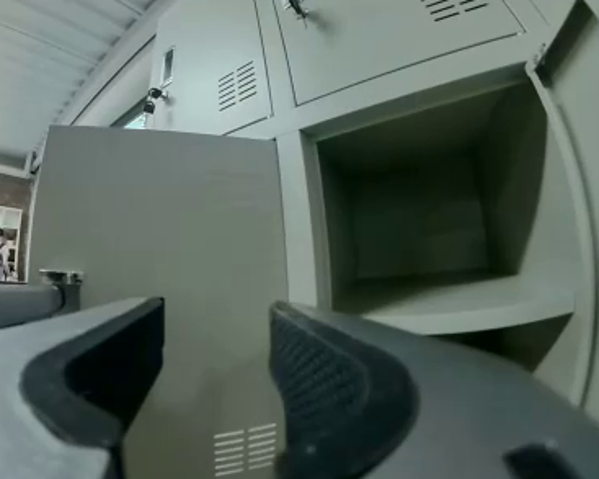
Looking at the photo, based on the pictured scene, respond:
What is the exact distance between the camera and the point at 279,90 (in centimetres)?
27.1

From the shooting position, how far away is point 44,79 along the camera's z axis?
1.141 m

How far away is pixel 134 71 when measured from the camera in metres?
1.235

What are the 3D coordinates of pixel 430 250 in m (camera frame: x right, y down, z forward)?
(0.294, 0.032, 0.572)

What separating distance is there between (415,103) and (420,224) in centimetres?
39.6

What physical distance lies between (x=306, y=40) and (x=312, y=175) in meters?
0.177

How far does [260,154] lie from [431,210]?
0.464 meters

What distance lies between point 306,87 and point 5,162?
186.54 inches

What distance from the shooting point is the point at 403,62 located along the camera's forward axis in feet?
0.706

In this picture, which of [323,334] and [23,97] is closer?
[323,334]

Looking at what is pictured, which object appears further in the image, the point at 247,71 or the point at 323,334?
the point at 247,71

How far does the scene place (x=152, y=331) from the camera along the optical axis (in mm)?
85

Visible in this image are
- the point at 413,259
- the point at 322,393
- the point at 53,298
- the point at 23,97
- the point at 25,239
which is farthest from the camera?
the point at 25,239

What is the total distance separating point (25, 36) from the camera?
67.0cm

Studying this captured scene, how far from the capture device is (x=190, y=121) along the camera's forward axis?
33.6 cm

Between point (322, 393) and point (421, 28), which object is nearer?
point (322, 393)

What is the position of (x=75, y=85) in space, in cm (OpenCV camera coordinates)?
(-205.7, -141.9, 140.2)

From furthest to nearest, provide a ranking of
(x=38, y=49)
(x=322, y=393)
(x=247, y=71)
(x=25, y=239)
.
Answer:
(x=25, y=239)
(x=38, y=49)
(x=247, y=71)
(x=322, y=393)

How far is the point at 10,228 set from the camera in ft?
7.036

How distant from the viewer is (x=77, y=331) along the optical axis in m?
0.050

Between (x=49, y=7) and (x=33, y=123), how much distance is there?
75.62 inches

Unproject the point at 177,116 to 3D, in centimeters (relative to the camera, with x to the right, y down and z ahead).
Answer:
(-20.2, -20.8, 35.1)

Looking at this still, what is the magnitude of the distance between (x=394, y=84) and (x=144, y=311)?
273 millimetres
